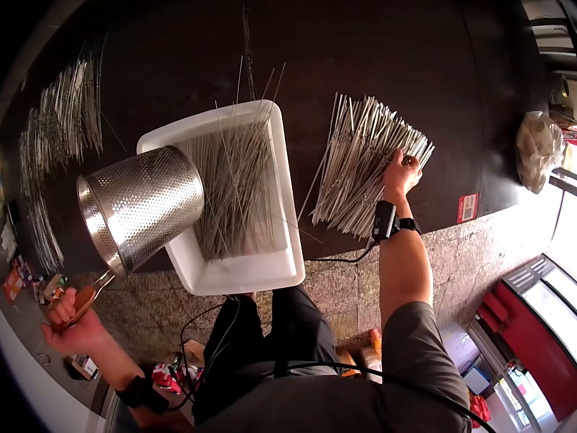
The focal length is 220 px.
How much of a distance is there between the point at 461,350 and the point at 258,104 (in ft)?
11.98

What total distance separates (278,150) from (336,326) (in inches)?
55.38

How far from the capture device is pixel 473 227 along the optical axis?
44.68 inches

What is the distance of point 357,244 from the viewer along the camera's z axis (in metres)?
0.61

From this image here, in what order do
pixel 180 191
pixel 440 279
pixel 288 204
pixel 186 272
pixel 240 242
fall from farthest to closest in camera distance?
pixel 440 279 → pixel 240 242 → pixel 186 272 → pixel 288 204 → pixel 180 191

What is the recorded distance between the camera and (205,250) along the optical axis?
1.926 ft

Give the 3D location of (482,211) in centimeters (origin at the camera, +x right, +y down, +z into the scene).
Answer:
(71.1, -2.1, 58.2)

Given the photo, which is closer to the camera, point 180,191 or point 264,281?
point 180,191

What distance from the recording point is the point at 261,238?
23.35 inches

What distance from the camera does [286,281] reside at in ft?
1.70

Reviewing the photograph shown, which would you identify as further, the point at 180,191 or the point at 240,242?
the point at 240,242

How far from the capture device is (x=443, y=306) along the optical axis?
1443 millimetres

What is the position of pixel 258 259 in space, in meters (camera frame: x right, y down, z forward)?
(-0.083, 0.116, 0.587)

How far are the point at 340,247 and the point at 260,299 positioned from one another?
85.7 cm

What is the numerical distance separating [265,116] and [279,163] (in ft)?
0.30

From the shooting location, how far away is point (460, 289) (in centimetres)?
137.9

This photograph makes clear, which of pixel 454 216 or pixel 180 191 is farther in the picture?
pixel 454 216

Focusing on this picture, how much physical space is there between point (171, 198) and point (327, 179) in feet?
1.25

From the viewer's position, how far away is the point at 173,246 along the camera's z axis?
1.531ft

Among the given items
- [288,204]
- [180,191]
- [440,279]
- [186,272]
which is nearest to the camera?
[180,191]

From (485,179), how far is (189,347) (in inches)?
81.46

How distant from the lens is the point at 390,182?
1.453ft

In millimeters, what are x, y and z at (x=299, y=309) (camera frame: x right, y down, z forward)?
(28, 271, 604)
